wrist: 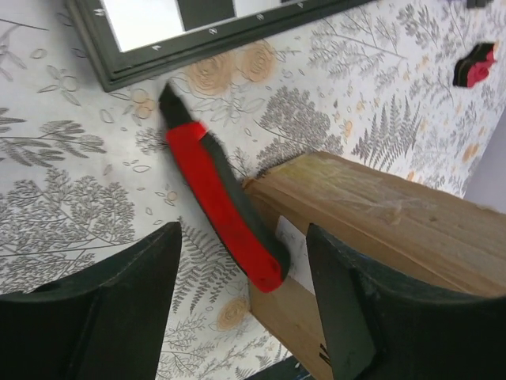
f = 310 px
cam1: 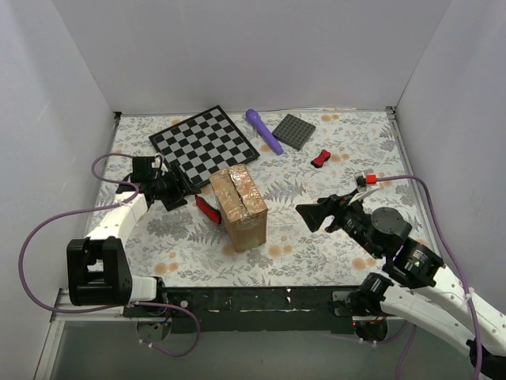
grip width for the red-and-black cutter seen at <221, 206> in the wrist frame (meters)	0.029
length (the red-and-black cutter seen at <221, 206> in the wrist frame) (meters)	0.150
